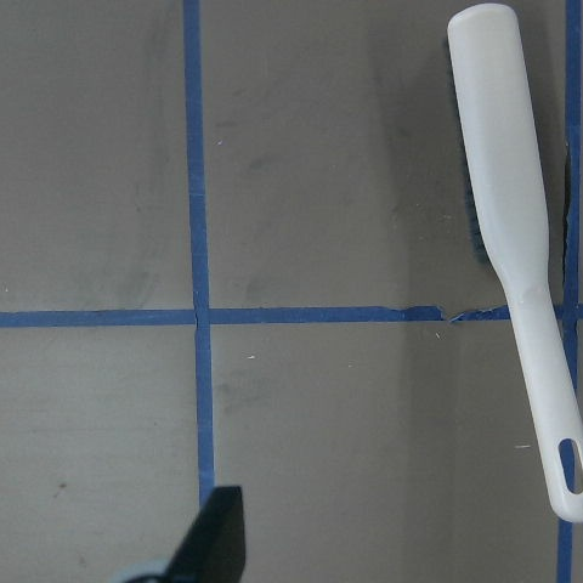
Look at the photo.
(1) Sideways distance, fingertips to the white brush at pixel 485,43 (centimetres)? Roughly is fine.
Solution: right 5 centimetres
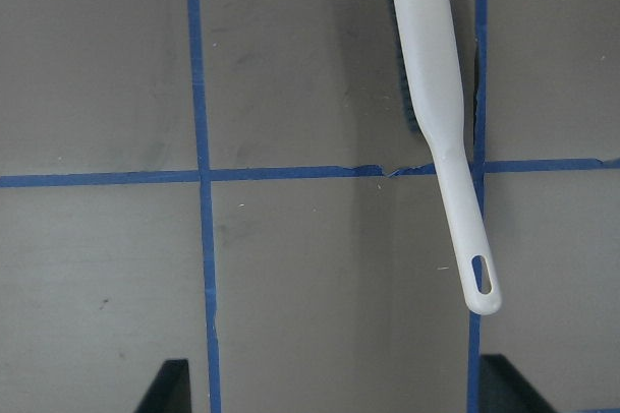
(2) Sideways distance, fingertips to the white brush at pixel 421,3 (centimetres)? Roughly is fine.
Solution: right 8 centimetres
